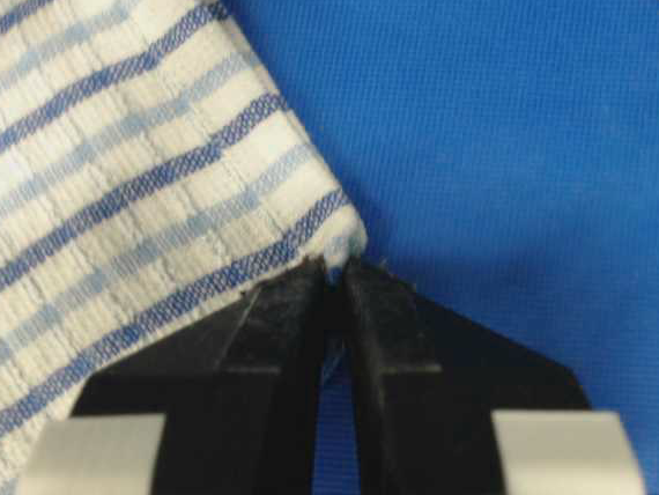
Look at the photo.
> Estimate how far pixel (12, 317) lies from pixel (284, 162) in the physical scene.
~0.068m.
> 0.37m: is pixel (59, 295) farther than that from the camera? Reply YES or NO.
NO.
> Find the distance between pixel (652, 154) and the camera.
~0.157m.
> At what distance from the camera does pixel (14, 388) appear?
~0.162m.
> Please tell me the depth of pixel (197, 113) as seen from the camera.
~0.167m.
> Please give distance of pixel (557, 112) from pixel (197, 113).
~0.078m.
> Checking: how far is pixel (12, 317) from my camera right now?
~0.163m.
